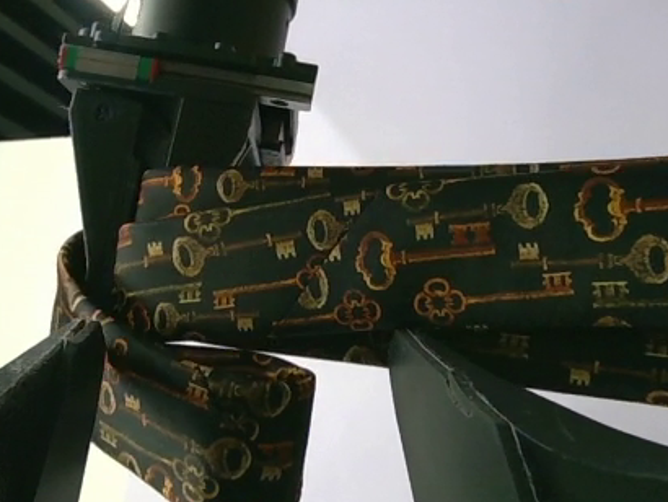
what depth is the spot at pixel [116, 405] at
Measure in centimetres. 15.6 centimetres
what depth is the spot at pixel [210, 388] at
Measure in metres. 0.139 metres
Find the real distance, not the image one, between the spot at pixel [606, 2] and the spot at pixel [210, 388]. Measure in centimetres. 78.0 centimetres
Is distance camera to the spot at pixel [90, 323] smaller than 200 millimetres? yes
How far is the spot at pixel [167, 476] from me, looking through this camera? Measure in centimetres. 14.6 centimetres
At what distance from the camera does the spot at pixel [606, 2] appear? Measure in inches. 30.2 inches
